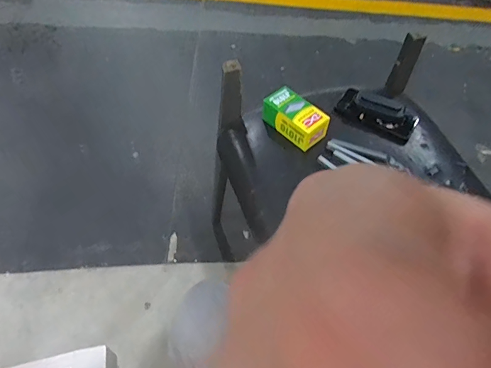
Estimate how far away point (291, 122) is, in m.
0.740
